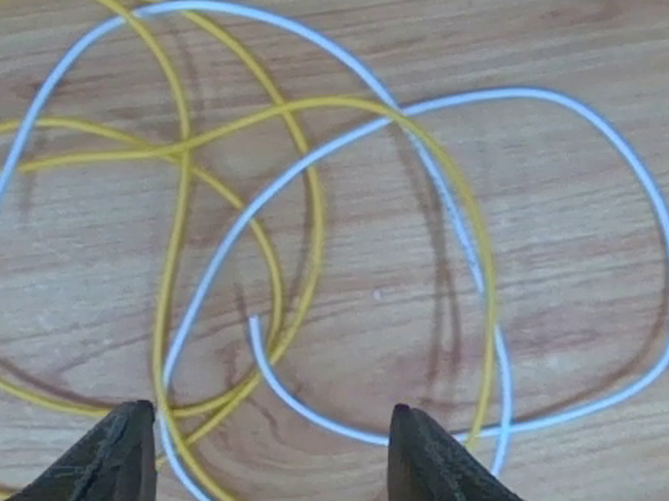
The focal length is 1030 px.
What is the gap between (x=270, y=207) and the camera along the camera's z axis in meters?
0.236

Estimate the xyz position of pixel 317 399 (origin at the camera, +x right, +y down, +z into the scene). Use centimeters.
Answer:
(-0.4, 3.6, 24.6)

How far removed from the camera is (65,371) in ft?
0.784

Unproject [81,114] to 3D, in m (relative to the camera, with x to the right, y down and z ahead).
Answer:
(-0.057, -0.030, 0.227)

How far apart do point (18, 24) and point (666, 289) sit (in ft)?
0.529

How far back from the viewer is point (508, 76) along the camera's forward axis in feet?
0.770

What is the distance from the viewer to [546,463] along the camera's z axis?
10.04 inches

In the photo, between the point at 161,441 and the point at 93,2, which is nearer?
the point at 93,2

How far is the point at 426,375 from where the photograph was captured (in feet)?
0.812

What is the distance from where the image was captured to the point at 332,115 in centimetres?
23.3

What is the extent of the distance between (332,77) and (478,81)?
0.033 m

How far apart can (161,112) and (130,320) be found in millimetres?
49

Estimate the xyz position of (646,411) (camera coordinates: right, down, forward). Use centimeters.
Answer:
(7.6, 4.0, 25.5)

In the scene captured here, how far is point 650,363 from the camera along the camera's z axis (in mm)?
252

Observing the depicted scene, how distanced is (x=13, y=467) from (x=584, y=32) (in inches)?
6.60

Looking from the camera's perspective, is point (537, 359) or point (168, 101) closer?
point (168, 101)

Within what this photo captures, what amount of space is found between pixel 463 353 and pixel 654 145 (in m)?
0.065

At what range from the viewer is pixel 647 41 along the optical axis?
0.775 feet

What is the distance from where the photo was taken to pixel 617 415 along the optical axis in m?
0.254

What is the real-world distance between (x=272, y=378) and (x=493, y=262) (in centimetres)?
5.9
